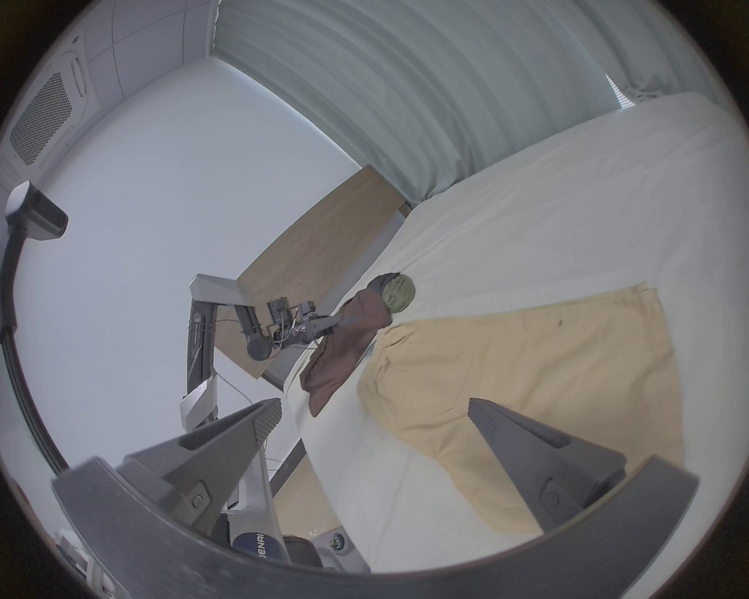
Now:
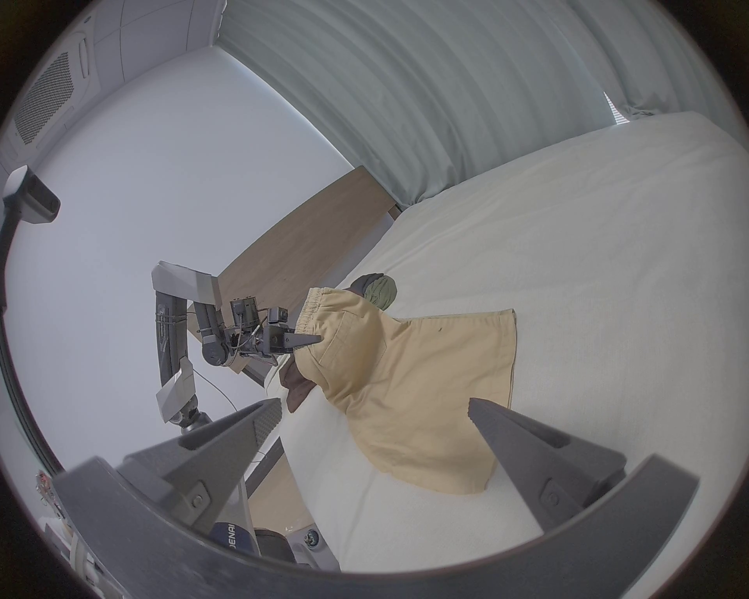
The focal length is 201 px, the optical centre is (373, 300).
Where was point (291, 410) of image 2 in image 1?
[314, 414]
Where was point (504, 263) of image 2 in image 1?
[525, 257]
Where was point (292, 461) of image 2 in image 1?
[315, 463]
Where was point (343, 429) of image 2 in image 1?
[369, 431]
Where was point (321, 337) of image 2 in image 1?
moved
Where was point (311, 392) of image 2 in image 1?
[333, 395]
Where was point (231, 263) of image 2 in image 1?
[246, 270]
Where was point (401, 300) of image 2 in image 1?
[420, 300]
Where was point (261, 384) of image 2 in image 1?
[281, 389]
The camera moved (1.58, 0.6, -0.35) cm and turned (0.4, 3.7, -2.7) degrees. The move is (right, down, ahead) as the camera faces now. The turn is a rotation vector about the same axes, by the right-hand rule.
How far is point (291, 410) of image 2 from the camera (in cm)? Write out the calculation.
Same point in image 1: (314, 414)
Lens distortion: too large to triangulate
Depth by eye: about 49.7 cm
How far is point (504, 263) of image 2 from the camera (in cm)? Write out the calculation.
Same point in image 1: (525, 257)
Lens distortion: too large to triangulate
Depth by eye: about 35.8 cm
